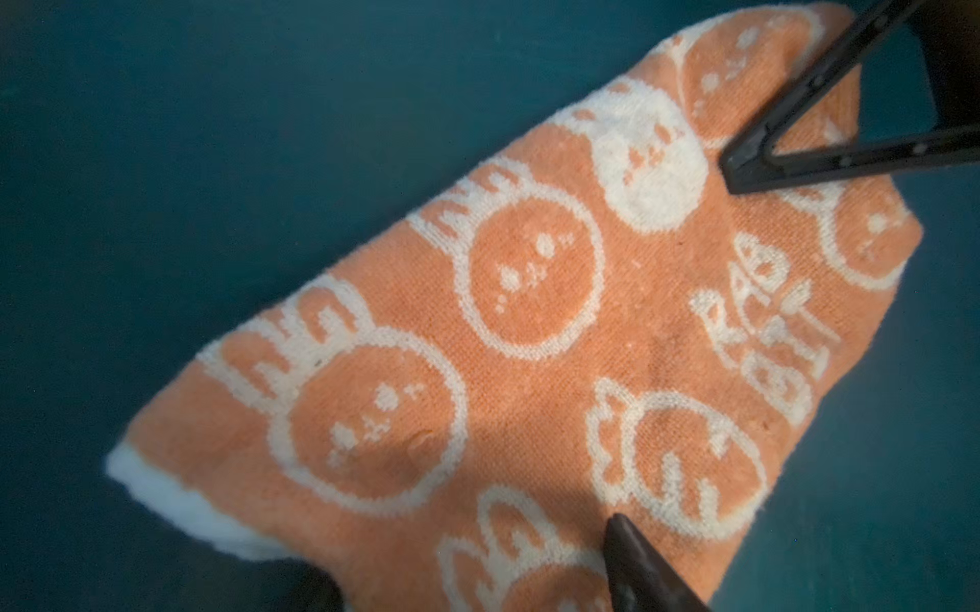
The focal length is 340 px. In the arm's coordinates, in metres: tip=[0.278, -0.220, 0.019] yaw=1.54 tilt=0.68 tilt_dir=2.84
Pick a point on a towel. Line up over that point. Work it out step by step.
Towel: pixel (580, 349)
Going straight down, the gripper lands at: (481, 522)
Error right in the image ≈ 0.026 m
Error up in the image ≈ 0.044 m
Image right, in the arm's axes = (cos(yaw), sin(yaw)) = (cos(1.54), sin(1.54)) = (0.031, 1.000)
Image up, in the arm's axes = (-sin(yaw), cos(yaw)) = (-1.000, 0.031)
Move = error right * image right + error up * image up = 0.026 * (0.031, 1.000) + 0.044 * (-1.000, 0.031) = (-0.043, 0.027) m
Goal = tip + move = (0.278, -0.220) + (-0.043, 0.027) = (0.235, -0.193) m
Distance to move = sqrt((-0.043)^2 + 0.027^2) = 0.051 m
Lined up to begin with (within 0.02 m)? 0.051 >= 0.02, so no
